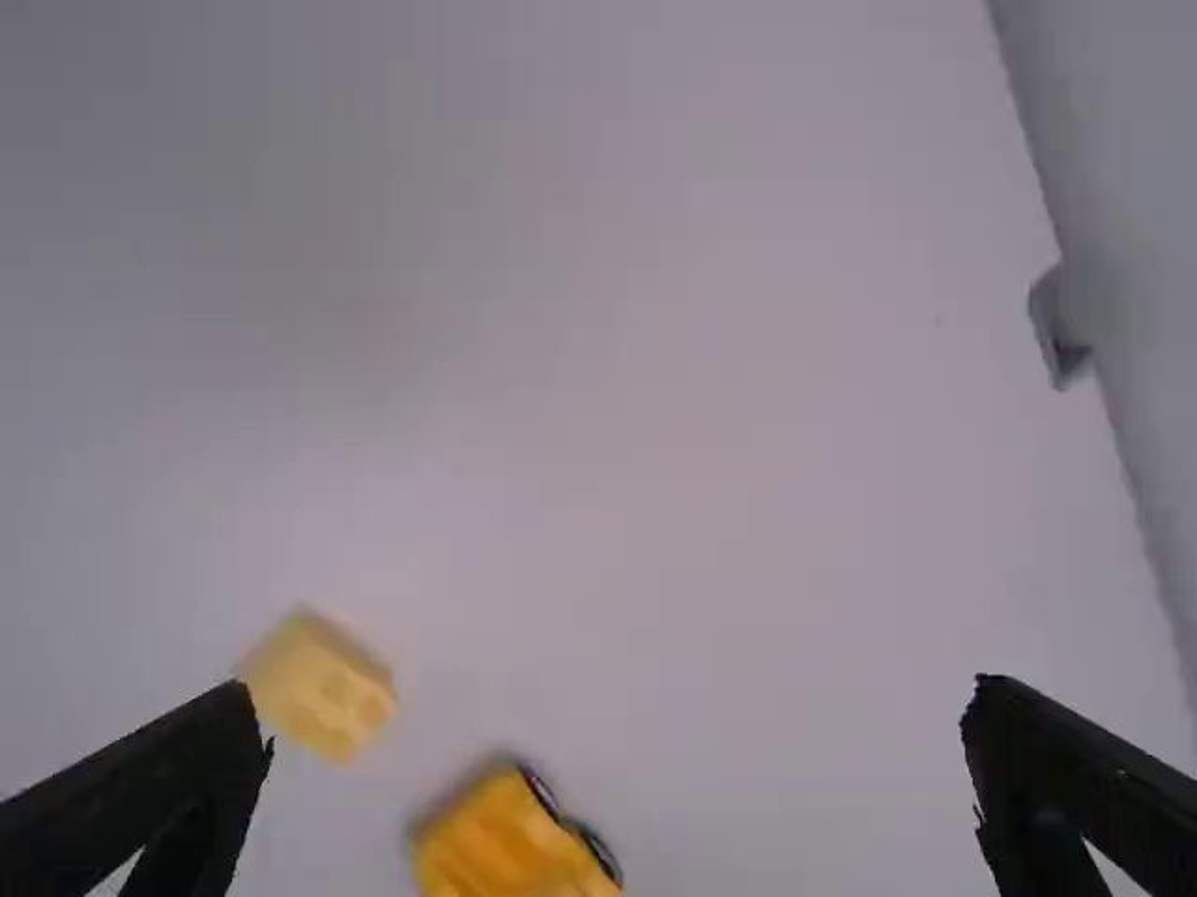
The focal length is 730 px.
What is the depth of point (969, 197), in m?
0.344
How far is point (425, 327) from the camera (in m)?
0.257
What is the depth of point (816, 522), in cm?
35.1
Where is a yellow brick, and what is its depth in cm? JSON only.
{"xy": [322, 690], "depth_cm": 25.4}
